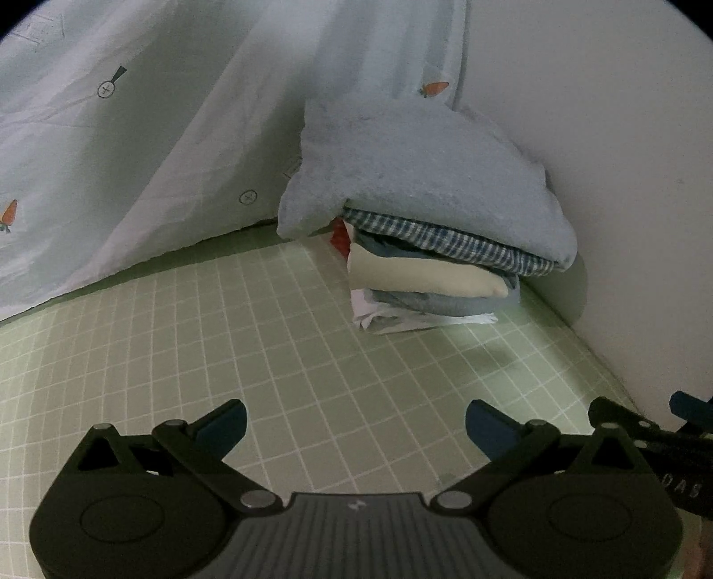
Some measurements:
Prompt: i need the depth for point [608, 348]
A) 0.745 m
B) 0.371 m
C) 1.497 m
Response: B

Prompt: How far away does point [267, 440] sit from the point where this was shot?
A) 0.519 m
B) 0.295 m
C) 0.167 m
D) 0.914 m
Response: B

Prompt: which one is more distant point [342, 181] or point [226, 176]
A) point [226, 176]
B) point [342, 181]
Response: A

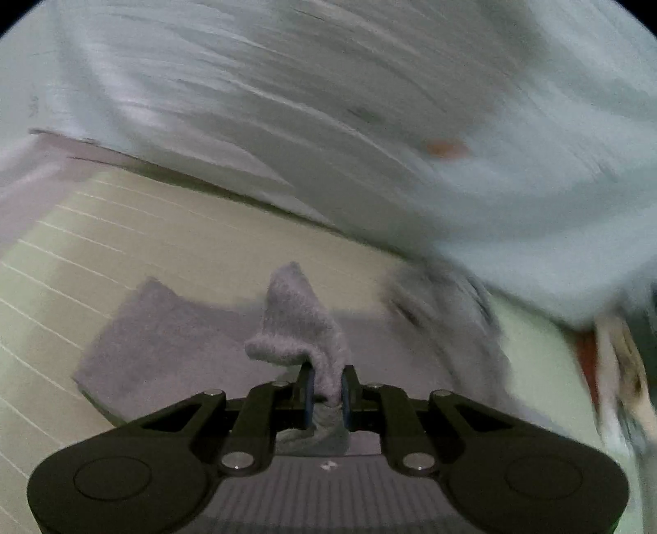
Prompt: i need the depth for point [384, 292]
A) 0.425 m
B) 0.074 m
C) 0.238 m
D) 0.133 m
Response: A

Prompt: How far away does point [384, 47] sit from the point where this was shot?
A) 0.151 m
B) 0.578 m
C) 1.132 m
D) 0.295 m
Response: D

Prompt: which one is more distant point [146, 212] or point [412, 268]
A) point [412, 268]
B) point [146, 212]
Response: A

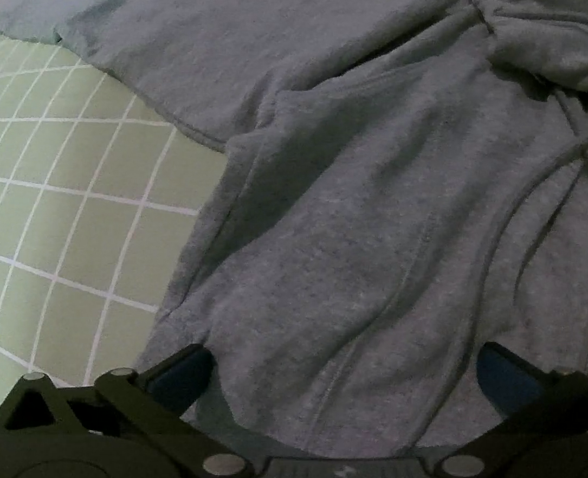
Prompt: i need the depth for point [372, 275]
A) 0.130 m
B) 0.241 m
Response: A

Prompt: How far away does point [52, 412] sit from the point where this was shot?
A) 0.069 m
B) 0.032 m
C) 0.151 m
Response: A

Prompt: which one is more distant point [256, 341] or point [178, 427]
A) point [178, 427]
B) point [256, 341]
Response: B

